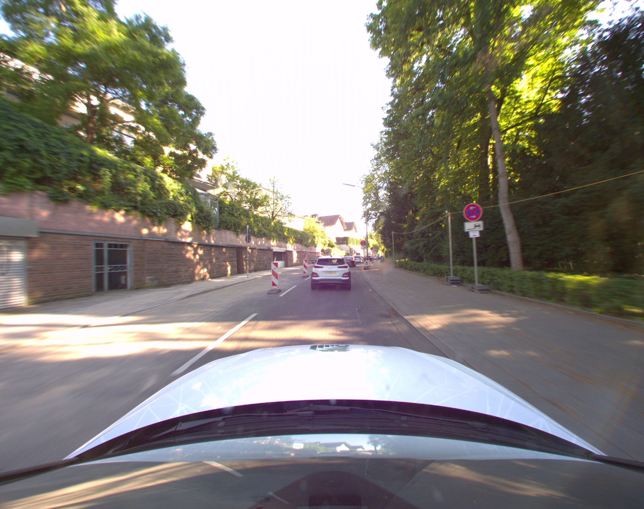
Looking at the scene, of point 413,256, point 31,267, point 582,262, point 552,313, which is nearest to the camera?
point 552,313

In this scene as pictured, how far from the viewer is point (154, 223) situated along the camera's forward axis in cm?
1192

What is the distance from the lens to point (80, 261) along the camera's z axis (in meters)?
8.87

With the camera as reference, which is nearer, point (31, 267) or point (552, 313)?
point (552, 313)

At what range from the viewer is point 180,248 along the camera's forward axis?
1290 centimetres

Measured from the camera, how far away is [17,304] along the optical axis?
7263mm

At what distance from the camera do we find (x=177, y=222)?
13717mm

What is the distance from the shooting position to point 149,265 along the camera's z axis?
11502 mm

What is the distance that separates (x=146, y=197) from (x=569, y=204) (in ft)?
56.6

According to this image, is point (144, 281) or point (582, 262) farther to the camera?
point (144, 281)

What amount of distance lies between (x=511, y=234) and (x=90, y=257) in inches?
615

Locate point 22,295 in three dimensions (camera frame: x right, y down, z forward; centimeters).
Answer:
(-929, 127, 736)

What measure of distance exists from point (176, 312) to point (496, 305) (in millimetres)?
8974

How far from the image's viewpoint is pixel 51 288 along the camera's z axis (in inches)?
316

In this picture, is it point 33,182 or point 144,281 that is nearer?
point 33,182

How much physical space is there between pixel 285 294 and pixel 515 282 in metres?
7.83

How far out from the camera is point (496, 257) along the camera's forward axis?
10905mm

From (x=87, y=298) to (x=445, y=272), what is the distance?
1515 centimetres

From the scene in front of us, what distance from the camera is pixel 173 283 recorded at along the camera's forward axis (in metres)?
12.2

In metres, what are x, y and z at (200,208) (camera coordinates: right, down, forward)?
(-8.19, -2.84, 15.60)

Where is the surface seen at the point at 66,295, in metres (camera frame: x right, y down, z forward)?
(-9.10, 1.47, 8.42)

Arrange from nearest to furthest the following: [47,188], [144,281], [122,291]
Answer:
[47,188] → [122,291] → [144,281]

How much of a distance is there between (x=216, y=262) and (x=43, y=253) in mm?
8871
